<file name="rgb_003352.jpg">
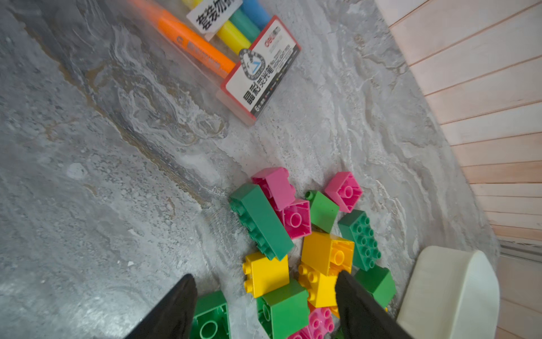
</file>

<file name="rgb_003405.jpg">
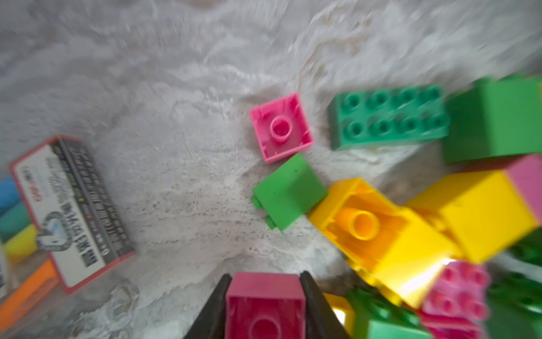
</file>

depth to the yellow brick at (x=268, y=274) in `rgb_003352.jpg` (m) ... 0.178
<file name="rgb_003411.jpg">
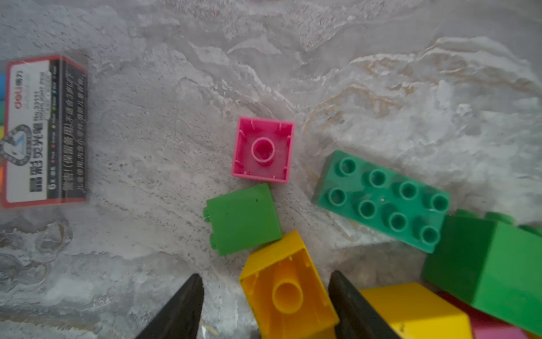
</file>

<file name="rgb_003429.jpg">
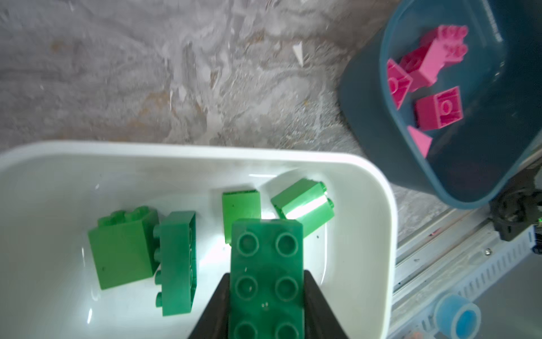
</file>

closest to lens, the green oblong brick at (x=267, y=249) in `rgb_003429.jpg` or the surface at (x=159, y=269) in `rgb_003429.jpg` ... green oblong brick at (x=267, y=249) in `rgb_003429.jpg`
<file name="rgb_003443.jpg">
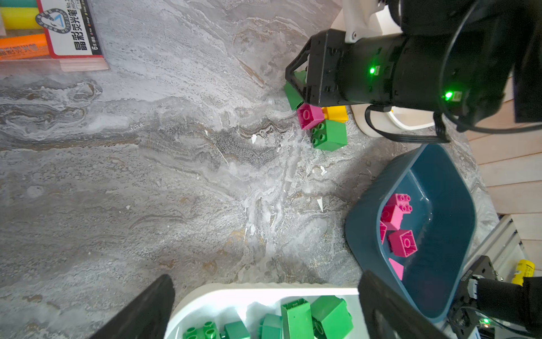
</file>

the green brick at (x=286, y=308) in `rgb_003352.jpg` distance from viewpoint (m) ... 0.169
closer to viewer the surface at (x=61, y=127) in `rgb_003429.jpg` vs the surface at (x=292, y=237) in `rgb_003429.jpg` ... surface at (x=292, y=237) in `rgb_003429.jpg`
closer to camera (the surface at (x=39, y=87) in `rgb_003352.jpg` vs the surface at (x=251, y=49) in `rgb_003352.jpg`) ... surface at (x=39, y=87) in `rgb_003352.jpg`
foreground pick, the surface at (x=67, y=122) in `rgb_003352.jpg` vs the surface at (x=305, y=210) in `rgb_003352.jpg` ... surface at (x=67, y=122) in `rgb_003352.jpg`
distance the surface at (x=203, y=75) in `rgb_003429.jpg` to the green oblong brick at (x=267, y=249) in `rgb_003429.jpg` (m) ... 0.144
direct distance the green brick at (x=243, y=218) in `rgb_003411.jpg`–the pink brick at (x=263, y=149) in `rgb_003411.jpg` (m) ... 0.039
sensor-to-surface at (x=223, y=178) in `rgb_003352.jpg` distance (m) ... 0.173
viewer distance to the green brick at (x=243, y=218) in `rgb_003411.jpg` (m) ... 0.110
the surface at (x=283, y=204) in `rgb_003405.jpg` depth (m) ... 0.121
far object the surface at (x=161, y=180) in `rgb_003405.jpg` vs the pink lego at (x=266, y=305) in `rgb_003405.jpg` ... surface at (x=161, y=180) in `rgb_003405.jpg`
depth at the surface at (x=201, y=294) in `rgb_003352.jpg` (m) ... 0.165
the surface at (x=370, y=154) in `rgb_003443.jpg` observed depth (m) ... 0.346
